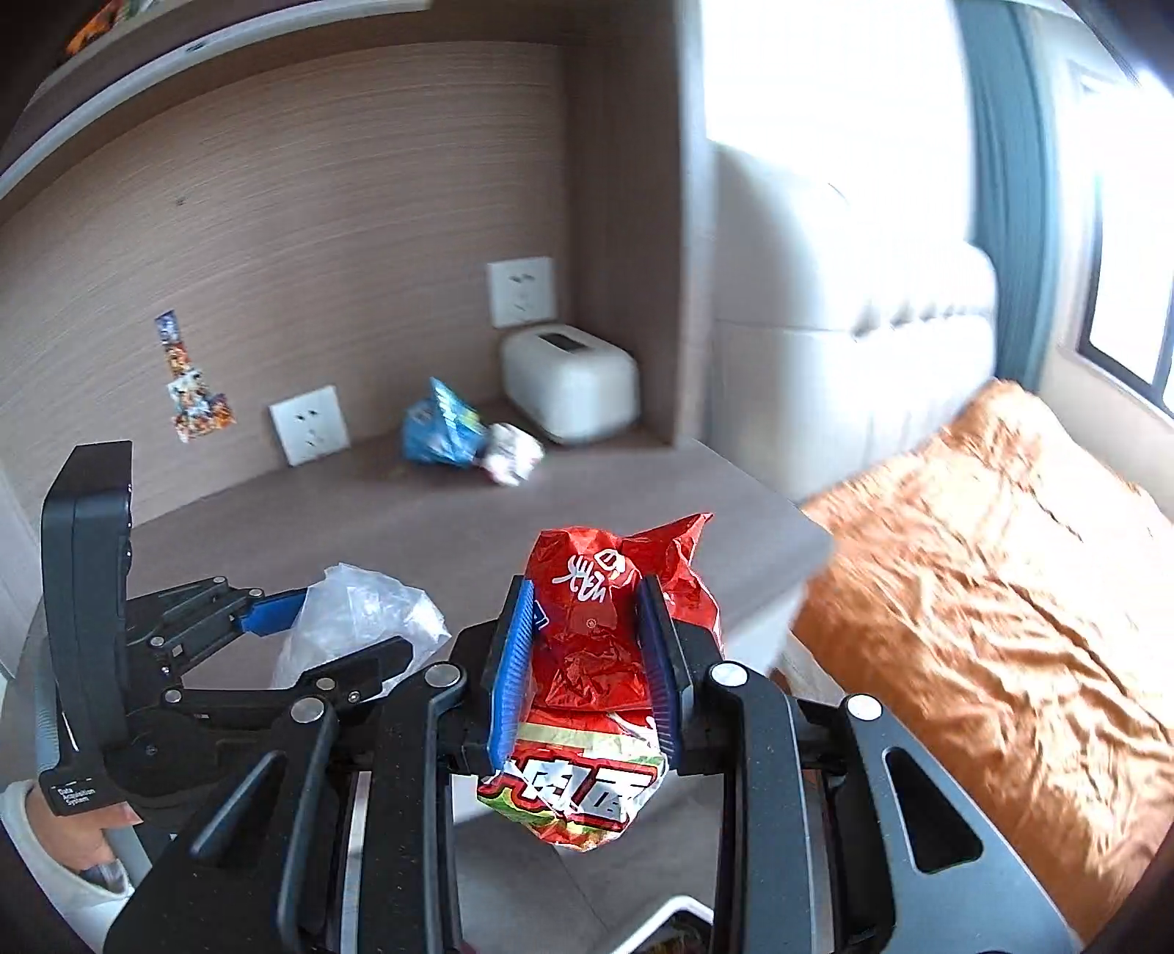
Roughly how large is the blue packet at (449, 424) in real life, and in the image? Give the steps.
Real size ≈ 7.3 cm
Opposite edges: (422, 462), (464, 404)
Apparent size = √((464 - 422)² + (462 - 404)²) = 72 px
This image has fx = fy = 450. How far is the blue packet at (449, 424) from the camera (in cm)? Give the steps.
Depth = focal length × real size / apparent size = 450 × 7.3 / 72 = 45.6 cm
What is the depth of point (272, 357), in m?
0.409
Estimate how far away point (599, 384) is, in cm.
45.3
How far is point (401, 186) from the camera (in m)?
0.390
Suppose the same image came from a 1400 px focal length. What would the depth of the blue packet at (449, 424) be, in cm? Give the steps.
Depth = focal length × real size / apparent size = 1400 × 7.3 / 72 = 141.9 cm
